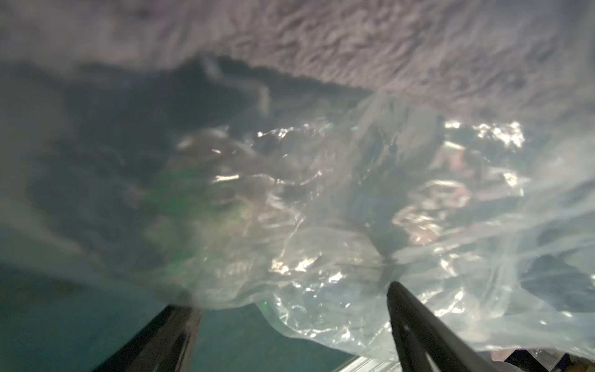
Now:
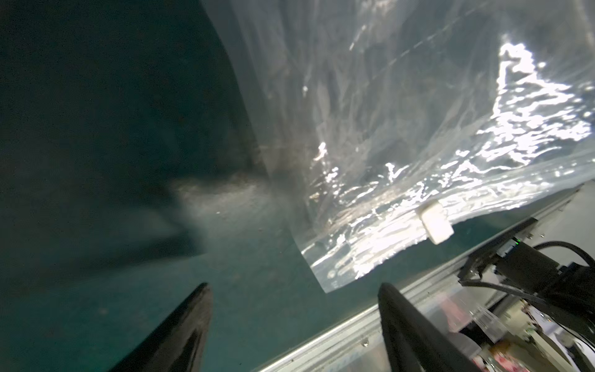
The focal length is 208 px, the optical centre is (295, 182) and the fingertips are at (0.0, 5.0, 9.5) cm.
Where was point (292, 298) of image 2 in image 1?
[271, 352]
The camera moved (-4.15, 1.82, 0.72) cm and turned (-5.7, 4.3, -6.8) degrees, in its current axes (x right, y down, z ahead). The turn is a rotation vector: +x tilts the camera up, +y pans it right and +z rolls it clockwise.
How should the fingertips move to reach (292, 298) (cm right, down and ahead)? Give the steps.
Match in image 1: (271, 352)
Lens distortion: small
Corrected for the turn = (271, 352) rotated by (5.7, -4.3, 6.8) degrees = (240, 318)
Shift in x = 240 − 292 = -52 px
Pixels from centre = 240 − 295 = -55 px
Depth = (focal length × move right − pixels from centre × move ahead) ÷ shift = (208 × (-4.15) − (-55) × 0.72) ÷ (-52) = (-863.2 − (-39.6)) ÷ (-52) = -823.6 ÷ (-52) = 15.8 cm
Right of the camera ≈ -0.2 cm
Down from the camera ≈ 8.3 cm
From the fingertips = (right, down, depth) − fingertips = (-0.2, 8.3, 15.8) − (0.0, 5.0, 9.5) = (-0.2, 3.3, 6.3) cm
Is that point where the fingertips would close? no
